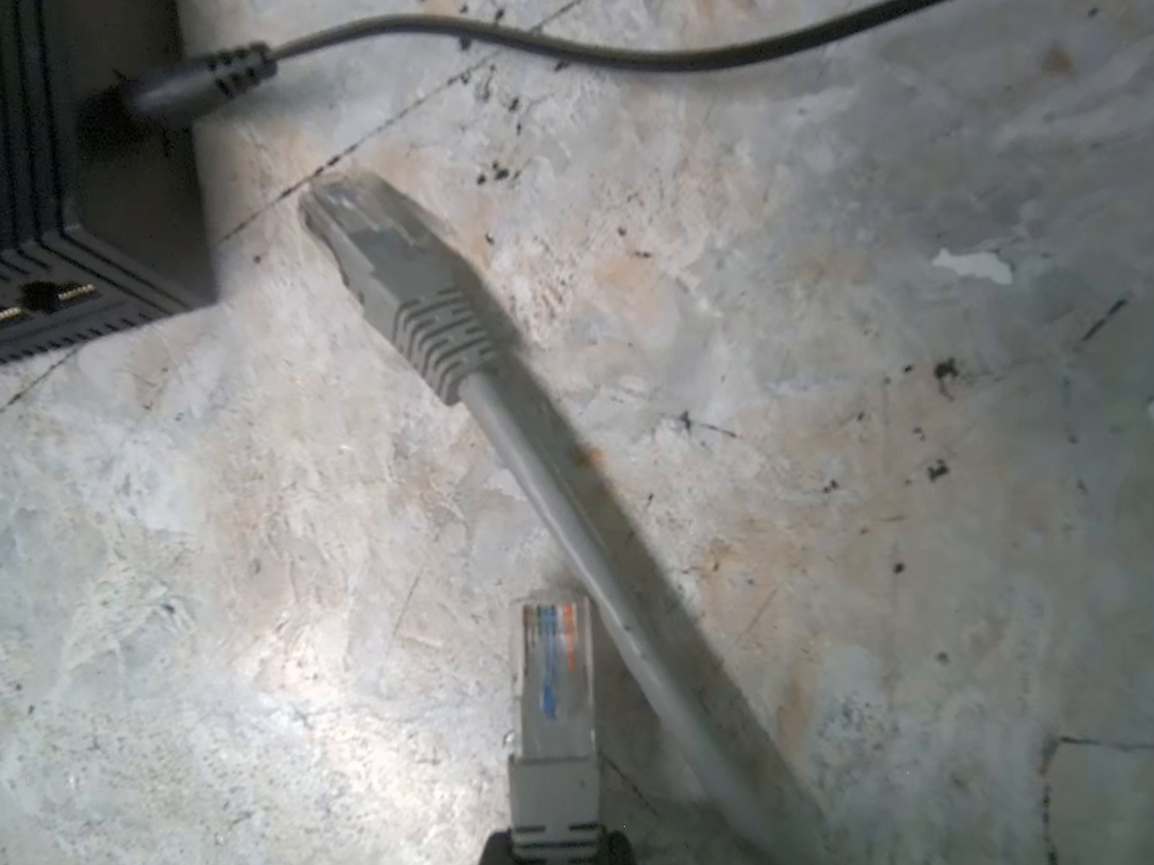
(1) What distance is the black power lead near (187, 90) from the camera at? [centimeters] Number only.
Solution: 10.8
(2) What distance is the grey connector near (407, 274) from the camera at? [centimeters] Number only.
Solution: 10.5
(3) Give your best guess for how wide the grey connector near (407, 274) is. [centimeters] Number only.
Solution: 1.8
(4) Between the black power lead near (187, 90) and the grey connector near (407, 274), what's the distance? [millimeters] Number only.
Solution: 49
